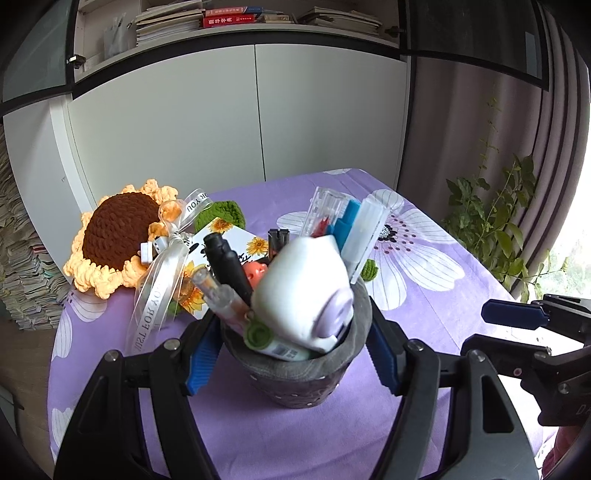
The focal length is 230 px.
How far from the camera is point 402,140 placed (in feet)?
2.364

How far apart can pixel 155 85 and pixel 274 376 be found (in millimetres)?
599

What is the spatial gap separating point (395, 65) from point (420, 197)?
51.3cm

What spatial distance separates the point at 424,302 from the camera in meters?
0.202

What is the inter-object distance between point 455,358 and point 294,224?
0.862 feet

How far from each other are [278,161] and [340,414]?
607mm

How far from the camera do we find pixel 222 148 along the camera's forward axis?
531 mm

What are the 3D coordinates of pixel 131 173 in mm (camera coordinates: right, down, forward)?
(-432, -178, 459)

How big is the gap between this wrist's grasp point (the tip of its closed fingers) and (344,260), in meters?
0.048

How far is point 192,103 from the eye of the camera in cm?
42.8

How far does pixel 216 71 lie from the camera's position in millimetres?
400

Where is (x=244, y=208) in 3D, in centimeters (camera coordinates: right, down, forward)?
(-8.2, -5.2, 34.7)

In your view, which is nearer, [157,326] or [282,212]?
[157,326]

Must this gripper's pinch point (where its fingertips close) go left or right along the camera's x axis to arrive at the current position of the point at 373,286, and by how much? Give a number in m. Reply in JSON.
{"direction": "right", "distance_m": 0.080}

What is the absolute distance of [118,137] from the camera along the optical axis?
38.9cm

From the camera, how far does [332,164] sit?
27.01 inches

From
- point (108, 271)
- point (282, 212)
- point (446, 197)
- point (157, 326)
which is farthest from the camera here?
point (446, 197)

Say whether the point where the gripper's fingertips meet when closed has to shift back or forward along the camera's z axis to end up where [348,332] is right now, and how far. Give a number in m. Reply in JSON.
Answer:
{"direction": "back", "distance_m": 0.043}

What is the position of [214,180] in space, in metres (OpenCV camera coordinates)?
(-0.223, -0.166, 0.575)

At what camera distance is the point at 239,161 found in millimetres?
573

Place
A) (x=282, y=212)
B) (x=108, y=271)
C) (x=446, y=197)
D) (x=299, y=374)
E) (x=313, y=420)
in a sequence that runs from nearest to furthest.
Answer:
(x=299, y=374) < (x=313, y=420) < (x=108, y=271) < (x=282, y=212) < (x=446, y=197)

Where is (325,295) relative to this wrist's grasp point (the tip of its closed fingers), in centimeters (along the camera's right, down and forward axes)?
(0.8, -2.0, -7.1)

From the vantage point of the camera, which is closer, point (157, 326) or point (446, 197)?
point (157, 326)

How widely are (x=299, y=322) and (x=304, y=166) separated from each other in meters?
0.648

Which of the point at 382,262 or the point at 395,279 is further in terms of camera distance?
the point at 382,262

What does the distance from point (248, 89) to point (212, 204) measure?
0.373 metres

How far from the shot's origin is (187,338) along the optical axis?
3.12 inches
